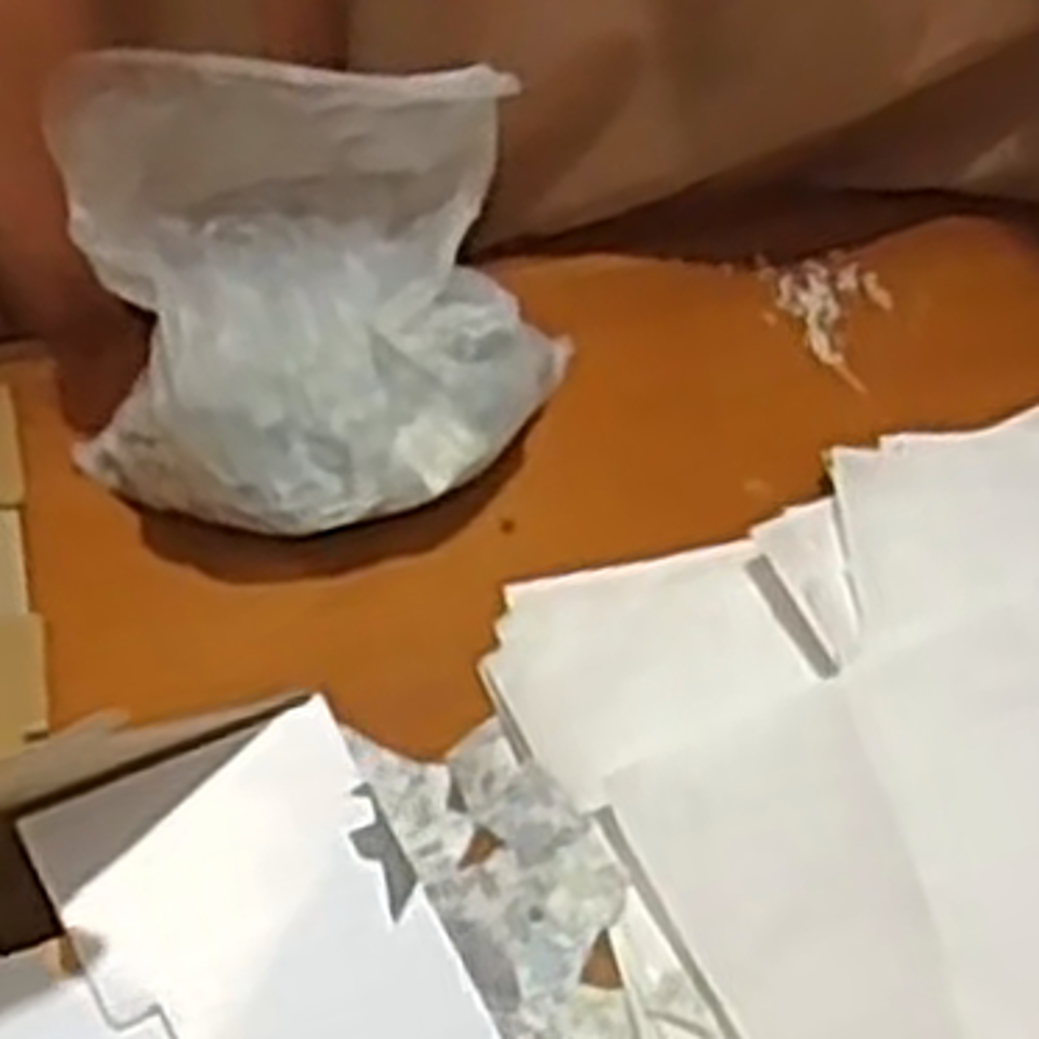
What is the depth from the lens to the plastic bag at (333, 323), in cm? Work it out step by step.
Opposite edges: (43, 121), (501, 121)
Physical size across the line of sight ~ 19.5 cm
Apparent size = 501 - 43 = 458 px
Focal length ~ 2150 px
Depth = focal length * physical size / apparent size = 2150 * 19.5 / 458 = 91.5 cm
